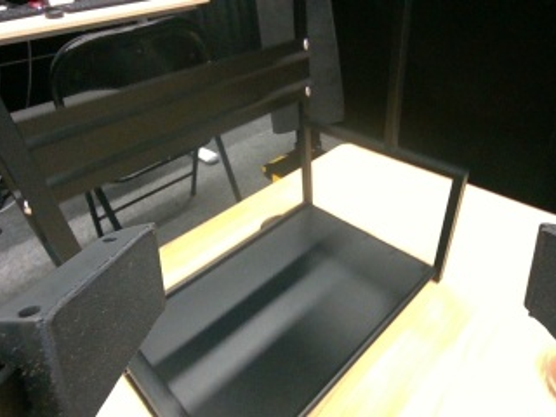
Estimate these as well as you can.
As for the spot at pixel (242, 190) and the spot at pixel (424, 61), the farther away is the spot at pixel (242, 190).
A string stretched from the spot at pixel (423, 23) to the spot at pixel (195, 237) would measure 1.1 m.
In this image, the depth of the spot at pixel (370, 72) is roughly 1.4 m.
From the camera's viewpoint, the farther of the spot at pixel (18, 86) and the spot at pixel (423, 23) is the spot at pixel (18, 86).
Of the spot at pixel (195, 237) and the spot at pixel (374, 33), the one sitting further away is the spot at pixel (374, 33).
